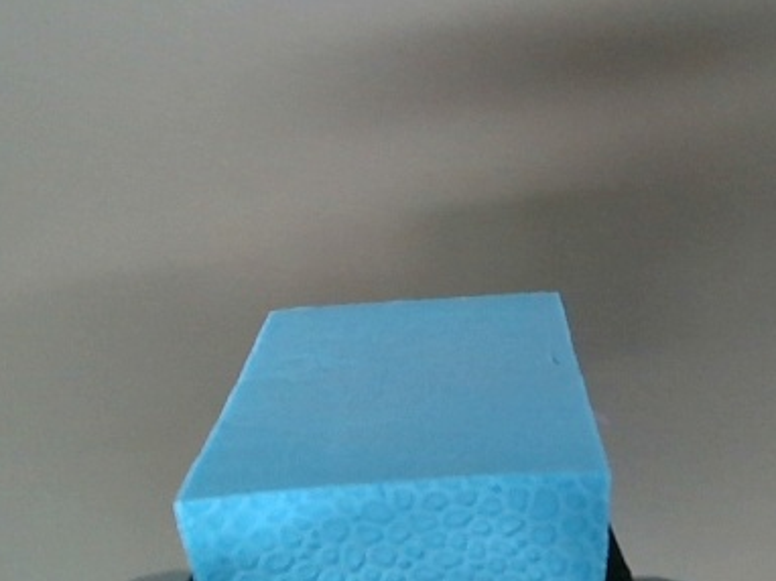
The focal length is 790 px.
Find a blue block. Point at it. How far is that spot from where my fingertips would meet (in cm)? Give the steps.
Where the fingertips would meet: pixel (426, 529), depth ≈ 16.4 cm
Blue block: pixel (395, 496), depth ≈ 11.7 cm
Ahead = object depth - fingertip depth = 11.7 - 16.4 = -4.7 cm
Right of the fingertips ≈ -0.2 cm
Down from the fingertips ≈ -2.3 cm
Total distance = √(ahead² + right² + down²) = √((-4.7)² + (-0.2)² + (-2.3)²) = 5.2 cm
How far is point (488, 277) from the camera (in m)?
0.317
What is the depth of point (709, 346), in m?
0.330
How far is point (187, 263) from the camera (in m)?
0.313
